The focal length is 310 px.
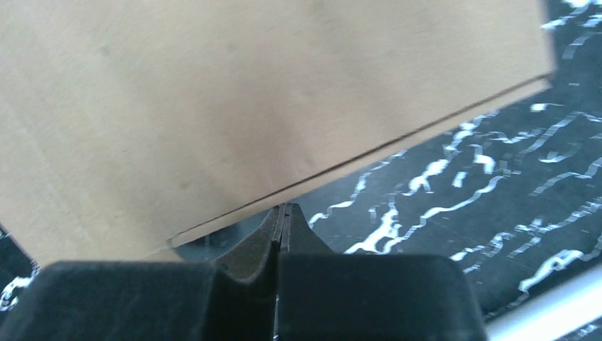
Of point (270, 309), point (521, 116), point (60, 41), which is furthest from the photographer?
point (521, 116)

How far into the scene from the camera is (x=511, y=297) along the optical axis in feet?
0.780

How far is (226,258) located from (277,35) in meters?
0.084

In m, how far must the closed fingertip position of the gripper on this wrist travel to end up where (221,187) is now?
0.034

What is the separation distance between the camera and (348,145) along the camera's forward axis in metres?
0.131

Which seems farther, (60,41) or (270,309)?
(60,41)

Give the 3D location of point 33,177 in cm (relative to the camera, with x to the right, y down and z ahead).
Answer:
(-10.8, 0.1, 12.3)

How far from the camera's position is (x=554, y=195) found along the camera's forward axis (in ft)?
0.714

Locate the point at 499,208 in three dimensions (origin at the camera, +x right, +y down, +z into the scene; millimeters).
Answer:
(140, 25, 216)

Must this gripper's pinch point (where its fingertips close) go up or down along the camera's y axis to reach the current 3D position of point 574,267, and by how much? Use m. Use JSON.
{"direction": "down", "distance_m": 0.055}

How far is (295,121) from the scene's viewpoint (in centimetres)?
12.6

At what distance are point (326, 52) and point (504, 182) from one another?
0.168m

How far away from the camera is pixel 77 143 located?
0.121 meters

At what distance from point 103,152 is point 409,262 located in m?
0.129

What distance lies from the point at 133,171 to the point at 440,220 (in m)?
0.192

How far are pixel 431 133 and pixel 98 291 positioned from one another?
131 mm

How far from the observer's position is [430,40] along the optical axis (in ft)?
0.405

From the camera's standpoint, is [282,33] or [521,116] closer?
[282,33]

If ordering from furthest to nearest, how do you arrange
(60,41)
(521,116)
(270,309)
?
(521,116)
(60,41)
(270,309)

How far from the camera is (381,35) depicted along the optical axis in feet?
0.397

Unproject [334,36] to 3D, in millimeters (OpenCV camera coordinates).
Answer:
(13, -53, 119)

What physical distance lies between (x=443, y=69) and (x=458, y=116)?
21mm

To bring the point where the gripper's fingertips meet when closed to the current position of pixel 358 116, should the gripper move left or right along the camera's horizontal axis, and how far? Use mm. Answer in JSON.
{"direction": "right", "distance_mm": 32}

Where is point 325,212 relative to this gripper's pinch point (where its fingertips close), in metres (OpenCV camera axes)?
(0.024, 0.008, 0.055)

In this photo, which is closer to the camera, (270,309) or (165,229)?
(270,309)

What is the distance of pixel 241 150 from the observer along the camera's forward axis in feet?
0.417

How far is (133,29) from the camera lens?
11.3 centimetres
